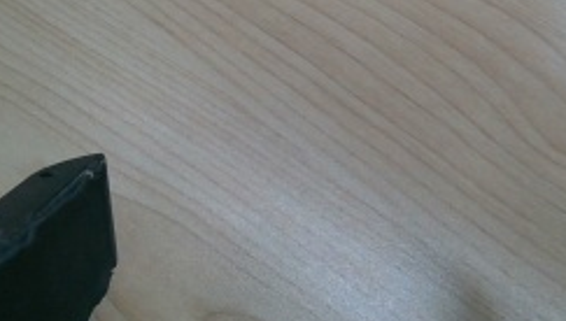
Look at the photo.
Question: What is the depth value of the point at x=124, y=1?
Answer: Somewhere near 16 centimeters.

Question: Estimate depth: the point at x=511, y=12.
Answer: 16 centimeters.

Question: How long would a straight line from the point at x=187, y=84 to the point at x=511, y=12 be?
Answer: Close to 11 centimeters.

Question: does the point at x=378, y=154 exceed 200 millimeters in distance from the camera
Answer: No.

